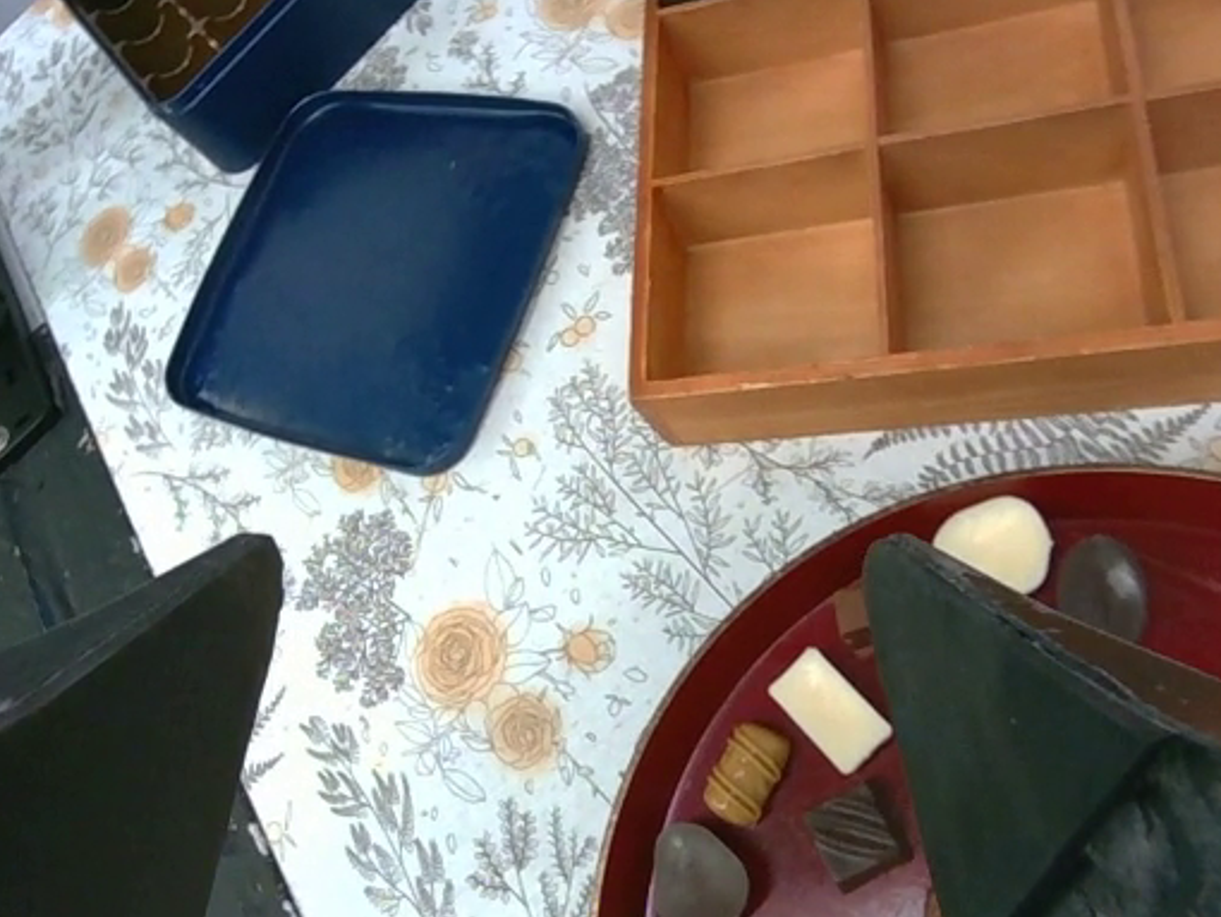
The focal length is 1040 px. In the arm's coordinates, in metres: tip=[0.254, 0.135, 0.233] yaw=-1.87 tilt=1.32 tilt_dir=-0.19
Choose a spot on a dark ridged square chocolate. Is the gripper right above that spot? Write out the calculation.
Dark ridged square chocolate: pixel (853, 827)
Spot straight below the gripper: (833, 743)
Error right in the picture ≈ 0.004 m
Error up in the picture ≈ -0.025 m
Picture right, in the arm's axes = (cos(yaw), sin(yaw)) = (cos(-1.87), sin(-1.87)) = (-0.295, -0.956)
Picture up, in the arm's axes = (-sin(yaw), cos(yaw)) = (0.956, -0.295)
Move = error right × picture right + error up × picture up = 0.004 × (-0.295, -0.956) + (-0.025) × (0.956, -0.295) = (-0.025, 0.004) m
Target = tip + move = (0.254, 0.135) + (-0.025, 0.004) = (0.229, 0.139) m
Distance to move = √((-0.025)² + 0.004²) = 0.025 m
Lined up (within 0.02 m)? 0.025 ≥ 0.02, so no
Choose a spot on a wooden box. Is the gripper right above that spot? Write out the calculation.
Wooden box: pixel (1078, 161)
Spot straight below the gripper: (833, 743)
Error right in the picture ≈ 0.106 m
Error up in the picture ≈ 0.192 m
Picture right, in the arm's axes = (cos(yaw), sin(yaw)) = (cos(-1.87), sin(-1.87)) = (-0.295, -0.956)
Picture up, in the arm's axes = (-sin(yaw), cos(yaw)) = (0.956, -0.295)
Move = error right × picture right + error up × picture up = 0.106 × (-0.295, -0.956) + 0.192 × (0.956, -0.295) = (0.152, -0.158) m
Target = tip + move = (0.254, 0.135) + (0.152, -0.158) = (0.406, -0.023) m
Distance to move = √(0.152² + (-0.158)²) = 0.219 m
Lined up (within 0.02 m)? 0.219 ≥ 0.02, so no
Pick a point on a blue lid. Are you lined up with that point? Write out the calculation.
Blue lid: pixel (379, 262)
Spot straight below the gripper: (833, 743)
Error right in the picture ≈ -0.195 m
Error up in the picture ≈ 0.236 m
Picture right, in the arm's axes = (cos(yaw), sin(yaw)) = (cos(-1.87), sin(-1.87)) = (-0.295, -0.956)
Picture up, in the arm's axes = (-sin(yaw), cos(yaw)) = (0.956, -0.295)
Move = error right × picture right + error up × picture up = -0.195 × (-0.295, -0.956) + 0.236 × (0.956, -0.295) = (0.283, 0.117) m
Target = tip + move = (0.254, 0.135) + (0.283, 0.117) = (0.537, 0.252) m
Distance to move = √(0.283² + 0.117²) = 0.306 m
Lined up (within 0.02 m)? 0.306 ≥ 0.02, so no
